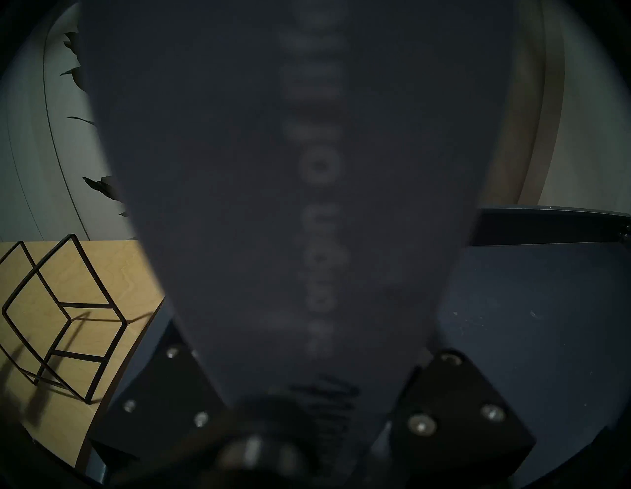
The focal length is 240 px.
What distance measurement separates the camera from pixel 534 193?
1224 mm

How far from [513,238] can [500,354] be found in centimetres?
18.1

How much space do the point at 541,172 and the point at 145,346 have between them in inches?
71.69

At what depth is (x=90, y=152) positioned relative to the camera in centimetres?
141.8

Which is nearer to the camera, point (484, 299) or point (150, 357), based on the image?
point (150, 357)

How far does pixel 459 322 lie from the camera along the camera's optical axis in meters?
0.192

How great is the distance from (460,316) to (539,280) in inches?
5.08

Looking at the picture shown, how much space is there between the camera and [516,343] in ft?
0.556

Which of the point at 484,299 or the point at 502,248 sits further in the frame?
the point at 502,248

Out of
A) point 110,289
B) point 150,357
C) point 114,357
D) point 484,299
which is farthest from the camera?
point 110,289

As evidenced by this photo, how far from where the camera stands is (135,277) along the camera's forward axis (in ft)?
1.207

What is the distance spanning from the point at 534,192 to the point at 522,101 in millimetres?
539

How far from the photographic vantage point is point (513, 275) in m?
0.236

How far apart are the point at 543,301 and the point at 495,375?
11.9cm

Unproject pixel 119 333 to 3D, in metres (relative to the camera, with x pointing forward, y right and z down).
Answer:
(0.272, -0.248, 0.115)

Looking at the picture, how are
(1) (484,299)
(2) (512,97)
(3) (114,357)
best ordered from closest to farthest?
(1) (484,299), (3) (114,357), (2) (512,97)

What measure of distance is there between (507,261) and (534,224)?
2.68 inches

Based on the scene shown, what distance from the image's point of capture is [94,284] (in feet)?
1.162

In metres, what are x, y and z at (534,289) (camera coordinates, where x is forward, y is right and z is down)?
(0.216, 0.234, 0.048)

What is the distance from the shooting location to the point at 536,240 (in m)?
0.274

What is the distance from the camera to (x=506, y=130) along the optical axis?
1.194 metres

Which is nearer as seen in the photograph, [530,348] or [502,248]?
[530,348]

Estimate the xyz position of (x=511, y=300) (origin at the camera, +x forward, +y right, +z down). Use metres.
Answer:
(0.209, 0.196, 0.055)
